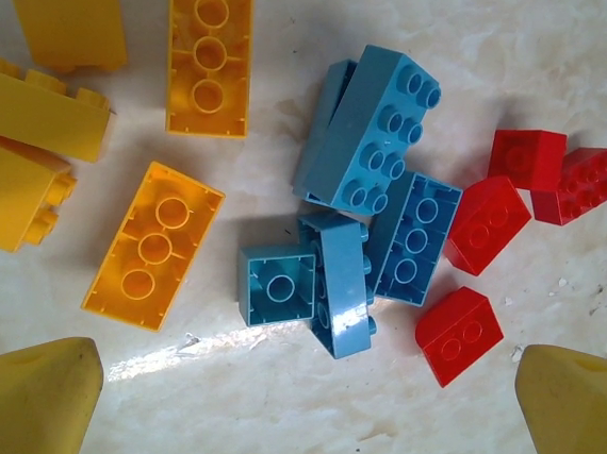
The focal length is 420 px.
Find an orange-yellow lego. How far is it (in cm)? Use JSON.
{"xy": [175, 208], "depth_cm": 17.1}
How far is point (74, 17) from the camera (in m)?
0.141
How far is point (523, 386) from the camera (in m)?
0.093
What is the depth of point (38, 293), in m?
0.175
